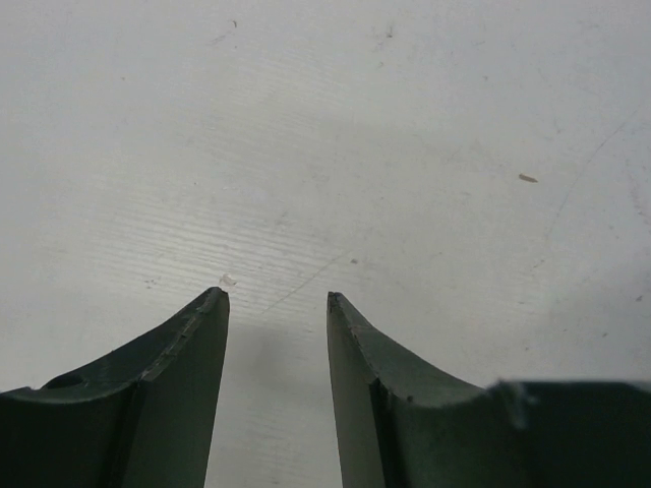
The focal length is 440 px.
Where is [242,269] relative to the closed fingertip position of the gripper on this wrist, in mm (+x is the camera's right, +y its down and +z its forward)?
(-28, -4, 92)

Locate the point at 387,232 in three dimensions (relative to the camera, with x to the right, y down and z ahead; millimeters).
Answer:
(35, -7, 261)

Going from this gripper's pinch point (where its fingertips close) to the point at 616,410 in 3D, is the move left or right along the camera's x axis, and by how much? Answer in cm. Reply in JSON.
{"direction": "right", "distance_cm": 3.9}

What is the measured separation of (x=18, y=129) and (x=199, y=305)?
0.19 meters

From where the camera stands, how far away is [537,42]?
1.001ft

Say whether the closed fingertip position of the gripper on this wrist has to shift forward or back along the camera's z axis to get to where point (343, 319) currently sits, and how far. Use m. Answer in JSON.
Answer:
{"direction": "back", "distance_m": 0.034}

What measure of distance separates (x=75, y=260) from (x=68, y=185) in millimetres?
42

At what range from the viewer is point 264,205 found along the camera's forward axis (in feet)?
0.82

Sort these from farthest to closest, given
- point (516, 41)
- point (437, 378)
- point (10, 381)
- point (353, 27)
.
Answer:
point (516, 41) → point (353, 27) → point (10, 381) → point (437, 378)

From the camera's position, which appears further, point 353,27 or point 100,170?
point 353,27

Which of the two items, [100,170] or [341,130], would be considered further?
[341,130]

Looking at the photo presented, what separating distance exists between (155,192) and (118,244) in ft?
0.11

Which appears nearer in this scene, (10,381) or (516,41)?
(10,381)

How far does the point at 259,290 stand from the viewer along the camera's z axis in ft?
0.79

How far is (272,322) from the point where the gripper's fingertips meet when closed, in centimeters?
9.4

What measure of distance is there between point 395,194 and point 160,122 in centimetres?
14.3

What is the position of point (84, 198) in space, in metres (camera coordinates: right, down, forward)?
(-0.131, -0.025, 0.230)

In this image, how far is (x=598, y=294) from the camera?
11.07 inches

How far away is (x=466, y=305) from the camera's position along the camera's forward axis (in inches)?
10.34

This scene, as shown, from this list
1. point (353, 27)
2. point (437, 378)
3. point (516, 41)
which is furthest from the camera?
point (516, 41)

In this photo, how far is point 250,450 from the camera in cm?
22.5

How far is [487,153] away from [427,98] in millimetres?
51

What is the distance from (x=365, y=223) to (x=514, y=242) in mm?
93

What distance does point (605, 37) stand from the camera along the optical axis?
317 millimetres

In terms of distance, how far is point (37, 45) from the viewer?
238 mm

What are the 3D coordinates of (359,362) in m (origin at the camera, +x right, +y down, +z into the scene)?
(0.007, 0.023, 0.087)

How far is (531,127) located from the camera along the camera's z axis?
292mm
